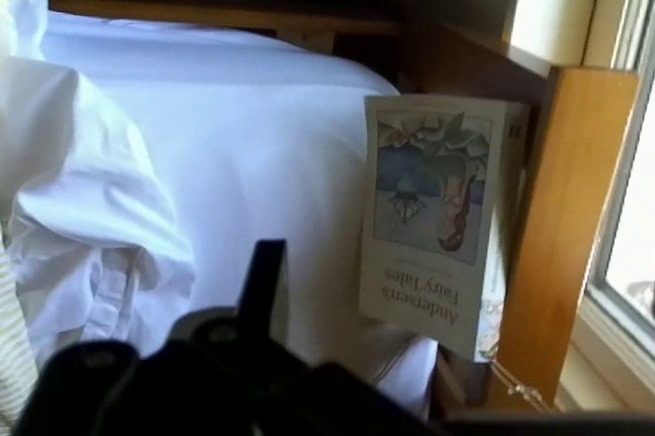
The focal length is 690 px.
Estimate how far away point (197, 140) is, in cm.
53.5
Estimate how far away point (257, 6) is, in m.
0.82
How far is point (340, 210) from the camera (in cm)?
57.8
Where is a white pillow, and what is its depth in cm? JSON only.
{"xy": [100, 253], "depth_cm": 52.6}
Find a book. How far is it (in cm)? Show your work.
Position in the image: (446, 141)
Edge pixels: (425, 334), (447, 95)
Apparent size = √((447 - 425)² + (334 - 95)²) = 240 px
Physical size ≈ 19.3 cm
Depth = focal length · physical size / apparent size = 690 · 19.3 / 240 = 55.5 cm
